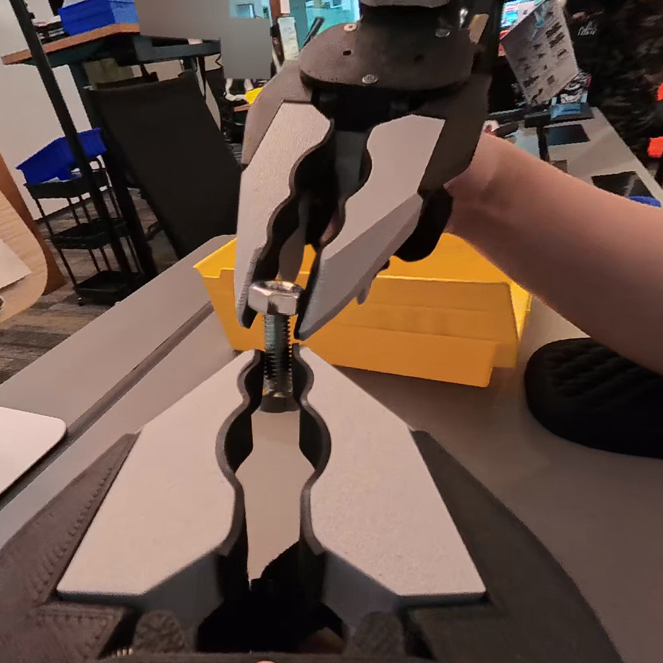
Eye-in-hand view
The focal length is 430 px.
pixel (646, 148) depth value - 204.2cm
pixel (216, 441) or pixel (10, 542) nearer camera - pixel (10, 542)
pixel (438, 52) observed depth - 20.1cm
